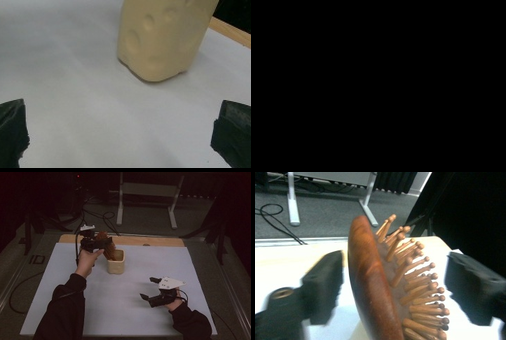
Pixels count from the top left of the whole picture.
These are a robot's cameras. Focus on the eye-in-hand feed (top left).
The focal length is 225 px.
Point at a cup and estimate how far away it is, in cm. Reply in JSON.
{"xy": [165, 26], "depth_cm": 22.3}
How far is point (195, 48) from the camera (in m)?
0.271
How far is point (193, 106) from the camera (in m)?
0.258
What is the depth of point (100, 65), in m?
0.306
